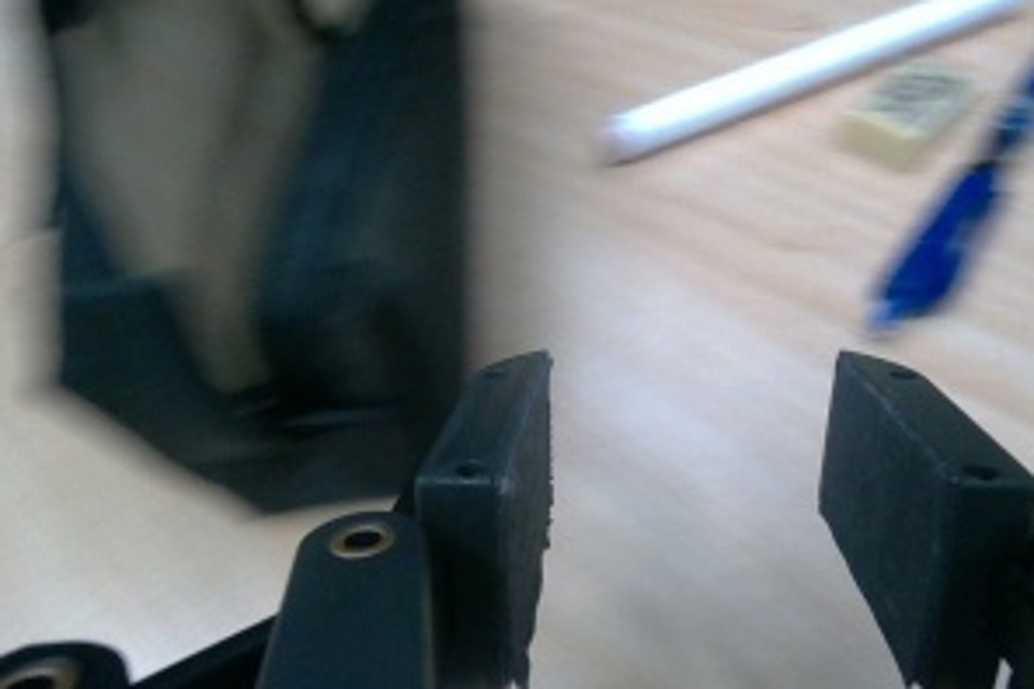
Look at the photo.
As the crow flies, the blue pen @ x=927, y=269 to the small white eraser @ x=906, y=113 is 0.054 m.
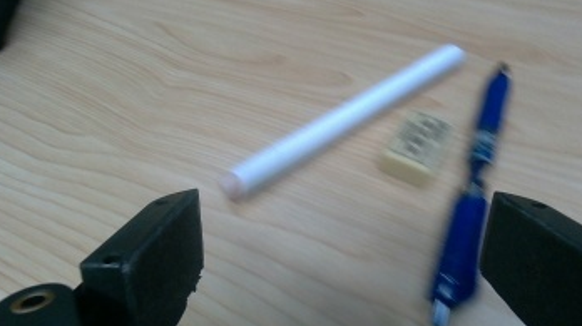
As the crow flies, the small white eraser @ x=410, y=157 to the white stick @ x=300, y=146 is 0.048 m.
